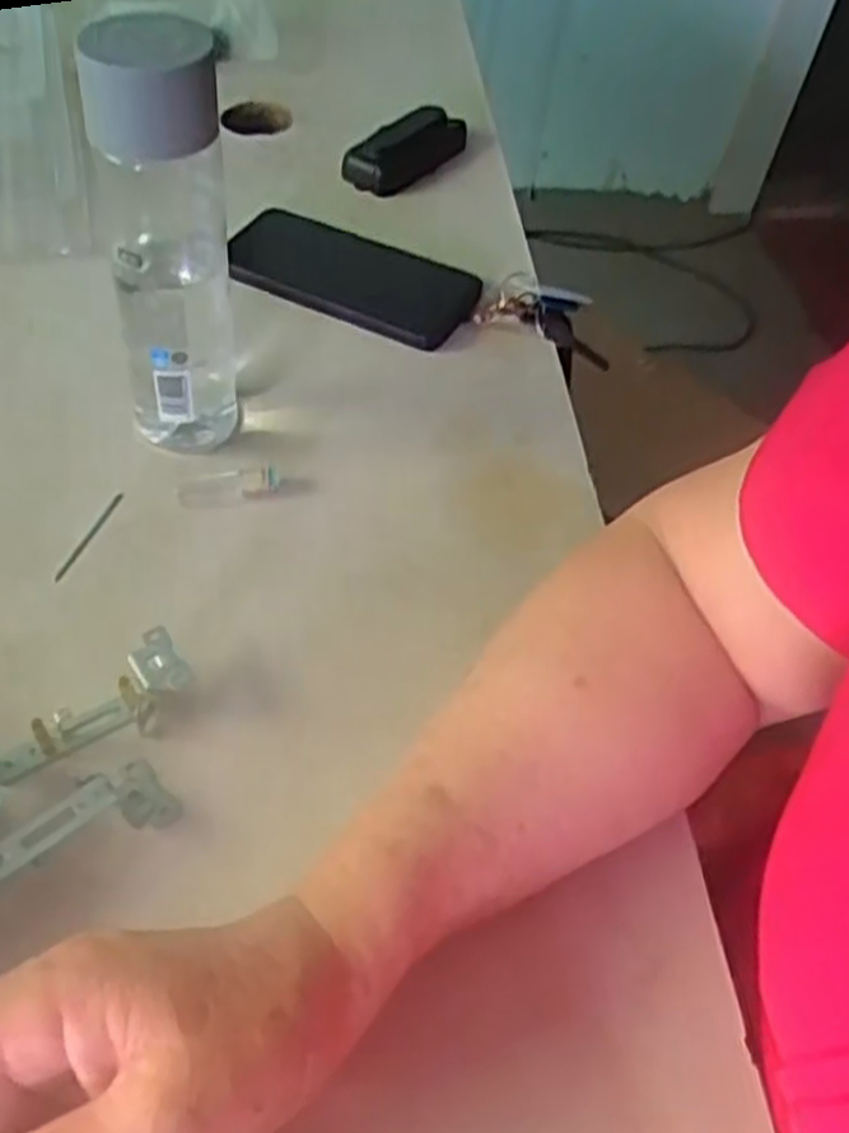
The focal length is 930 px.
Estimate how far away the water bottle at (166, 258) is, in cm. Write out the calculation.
Opposite edges: (142, 11), (172, 449)
Actual size ≈ 20.4 cm
Size in the image = √((172 − 142)² + (449 − 11)²) = 439 px
Depth = focal length × actual size / size in the image = 930 × 20.4 / 439 = 43.2 cm
